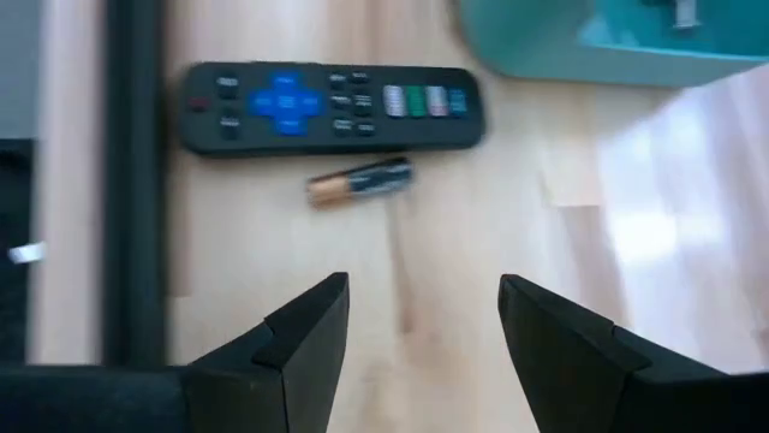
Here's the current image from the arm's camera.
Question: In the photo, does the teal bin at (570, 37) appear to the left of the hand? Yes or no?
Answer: No

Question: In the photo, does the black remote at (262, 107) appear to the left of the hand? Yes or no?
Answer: Yes

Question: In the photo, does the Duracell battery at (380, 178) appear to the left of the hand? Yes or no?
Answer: Yes

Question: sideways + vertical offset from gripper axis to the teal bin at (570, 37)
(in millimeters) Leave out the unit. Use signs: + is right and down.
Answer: 70, -73

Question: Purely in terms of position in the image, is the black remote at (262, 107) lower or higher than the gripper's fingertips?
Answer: Higher

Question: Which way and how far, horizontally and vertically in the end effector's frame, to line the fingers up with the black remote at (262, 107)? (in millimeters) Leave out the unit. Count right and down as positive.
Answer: -62, -45

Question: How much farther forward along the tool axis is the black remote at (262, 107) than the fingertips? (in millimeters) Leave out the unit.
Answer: 69

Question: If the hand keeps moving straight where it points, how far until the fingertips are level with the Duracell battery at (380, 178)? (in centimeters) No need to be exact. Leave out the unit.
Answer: 8

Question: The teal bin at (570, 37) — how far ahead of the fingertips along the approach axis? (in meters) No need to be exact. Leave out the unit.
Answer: 0.09

